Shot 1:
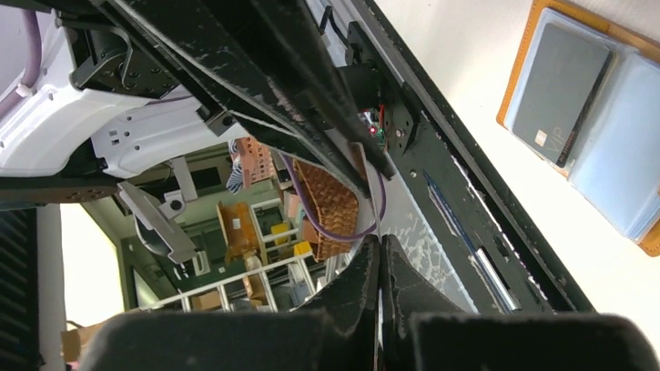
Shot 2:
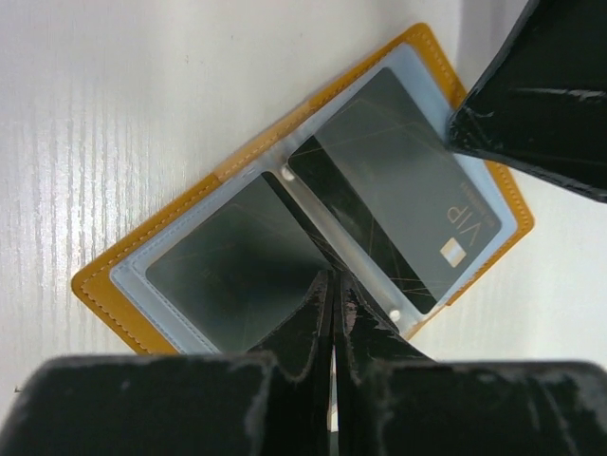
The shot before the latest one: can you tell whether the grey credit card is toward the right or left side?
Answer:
Right.
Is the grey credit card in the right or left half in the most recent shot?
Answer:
Right.
